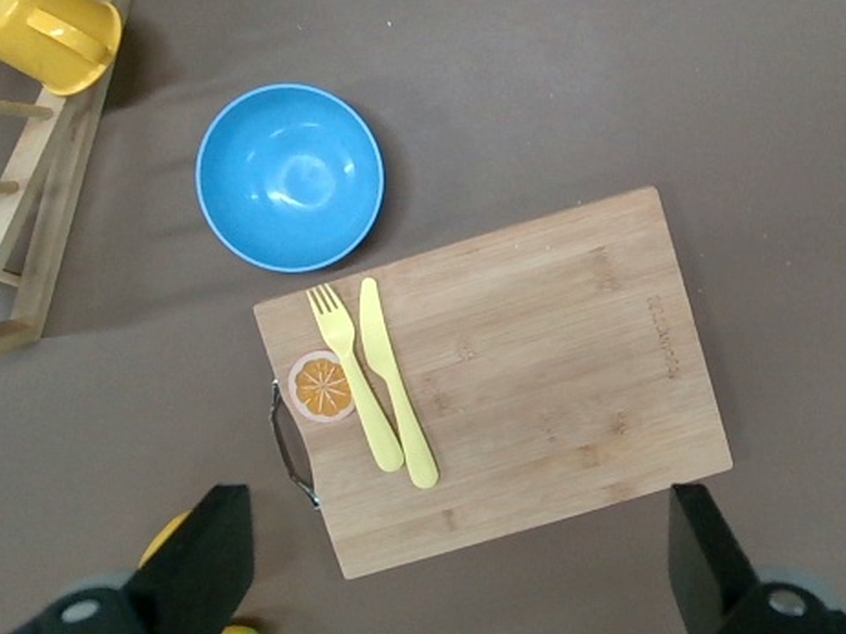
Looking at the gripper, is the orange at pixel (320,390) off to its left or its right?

left

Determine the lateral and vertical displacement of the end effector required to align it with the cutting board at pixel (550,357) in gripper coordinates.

right 4.4 cm, then down 6.9 cm

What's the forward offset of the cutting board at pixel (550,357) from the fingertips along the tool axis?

38.6 cm

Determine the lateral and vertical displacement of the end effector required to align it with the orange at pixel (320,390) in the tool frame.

left 13.6 cm, then down 9.4 cm

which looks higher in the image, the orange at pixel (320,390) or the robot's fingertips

the orange at pixel (320,390)

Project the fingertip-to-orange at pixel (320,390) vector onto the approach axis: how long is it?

38.1 cm

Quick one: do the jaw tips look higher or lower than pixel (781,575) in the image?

higher

